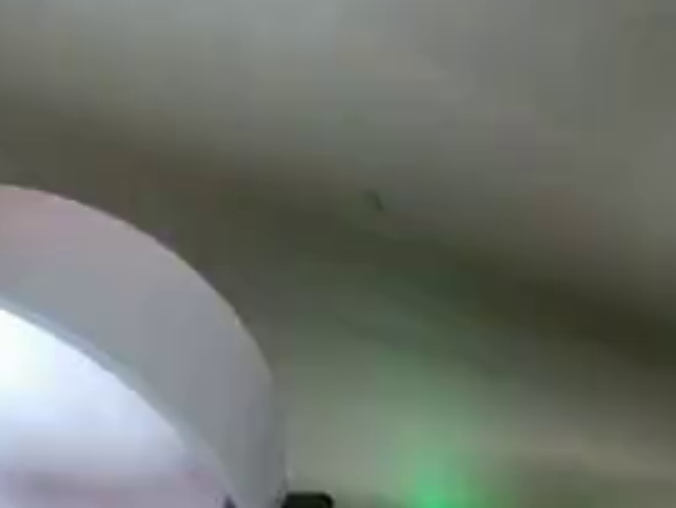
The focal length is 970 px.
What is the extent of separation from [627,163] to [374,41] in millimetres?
142

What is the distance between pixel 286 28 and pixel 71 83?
0.253 feet

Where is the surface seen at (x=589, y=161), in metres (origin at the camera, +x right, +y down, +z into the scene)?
(0.109, -0.040, 0.417)

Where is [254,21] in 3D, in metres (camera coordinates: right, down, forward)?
(-0.029, -0.081, 0.330)

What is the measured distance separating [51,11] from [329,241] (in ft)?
0.52

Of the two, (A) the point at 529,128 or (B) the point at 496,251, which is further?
(B) the point at 496,251

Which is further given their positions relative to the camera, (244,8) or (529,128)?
(529,128)

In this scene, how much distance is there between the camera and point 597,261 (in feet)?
1.54

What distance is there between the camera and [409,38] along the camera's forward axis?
349mm

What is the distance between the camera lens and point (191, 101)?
1.148 feet

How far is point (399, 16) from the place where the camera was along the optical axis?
1.118 ft

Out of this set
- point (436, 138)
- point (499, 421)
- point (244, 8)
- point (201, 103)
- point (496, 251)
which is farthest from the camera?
point (499, 421)

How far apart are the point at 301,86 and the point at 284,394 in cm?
19.5

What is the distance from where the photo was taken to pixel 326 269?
433mm

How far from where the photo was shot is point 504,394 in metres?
0.54

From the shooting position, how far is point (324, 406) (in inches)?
20.15

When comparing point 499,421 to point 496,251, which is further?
point 499,421

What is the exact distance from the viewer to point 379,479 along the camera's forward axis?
22.74 inches

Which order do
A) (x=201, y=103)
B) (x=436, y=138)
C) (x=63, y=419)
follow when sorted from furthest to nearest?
(x=436, y=138)
(x=201, y=103)
(x=63, y=419)

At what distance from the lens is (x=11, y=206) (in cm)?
13.9

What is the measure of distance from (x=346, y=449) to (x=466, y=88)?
0.25 metres

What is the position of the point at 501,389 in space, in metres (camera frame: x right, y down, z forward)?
(0.090, 0.073, 0.535)
